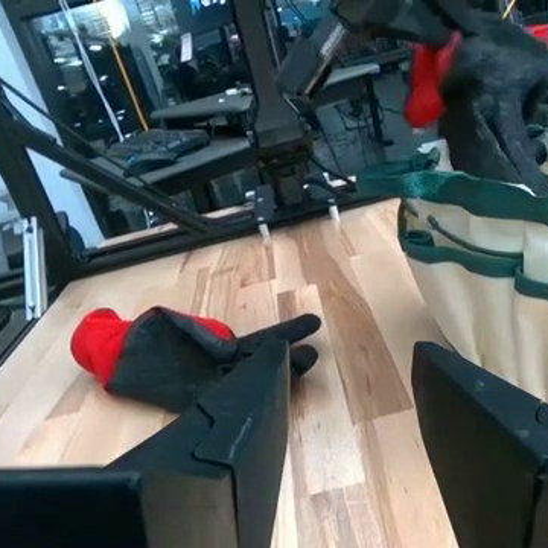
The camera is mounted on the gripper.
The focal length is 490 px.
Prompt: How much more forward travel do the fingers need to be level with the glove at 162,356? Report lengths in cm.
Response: ~27.2 centimetres

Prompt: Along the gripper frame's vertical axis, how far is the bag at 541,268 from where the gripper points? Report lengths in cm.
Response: Down 2.3 centimetres

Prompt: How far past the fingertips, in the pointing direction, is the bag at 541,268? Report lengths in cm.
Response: ~12.4 centimetres

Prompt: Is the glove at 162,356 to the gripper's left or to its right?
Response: Left

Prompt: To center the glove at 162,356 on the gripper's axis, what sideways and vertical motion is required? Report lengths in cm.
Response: Left 13.7 centimetres, down 15.7 centimetres

